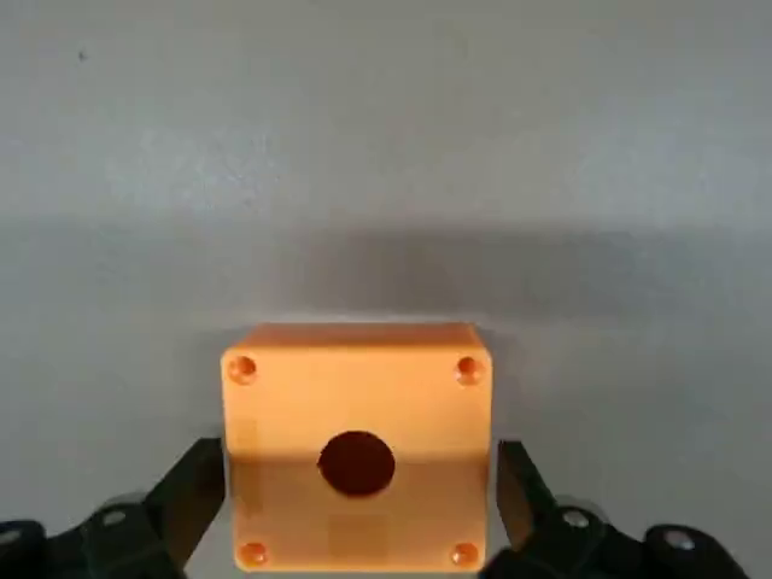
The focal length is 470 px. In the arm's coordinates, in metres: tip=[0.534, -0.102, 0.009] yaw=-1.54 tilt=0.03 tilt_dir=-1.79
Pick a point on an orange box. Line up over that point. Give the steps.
Orange box: pixel (357, 422)
Where the gripper would land: (363, 447)
Error right in the image: about 0.000 m
Error up in the image: about 0.018 m
Image right, in the arm's axes = (cos(yaw), sin(yaw)) = (cos(-1.54), sin(-1.54)) = (0.031, -1.000)
Image up, in the arm's axes = (-sin(yaw), cos(yaw)) = (1.000, 0.031)
Move = error right * image right + error up * image up = 0.000 * (0.031, -1.000) + 0.018 * (1.000, 0.031) = (0.018, 0.001) m
New position = tip + move = (0.534, -0.102) + (0.018, 0.001) = (0.552, -0.101) m
Distance to move = sqrt(0.018^2 + 0.001^2) = 0.018 m
Lined up before the move (within 0.02 m)? 0.018 < 0.02, so yes
